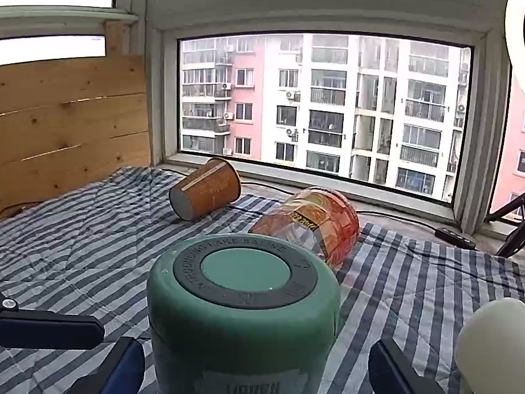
> How far should the jaws open to grab the brown paper cup at (213,185), in centimeters?
5.9 centimetres
> closer one? the white container at (524,376) / the brown paper cup at (213,185)
the white container
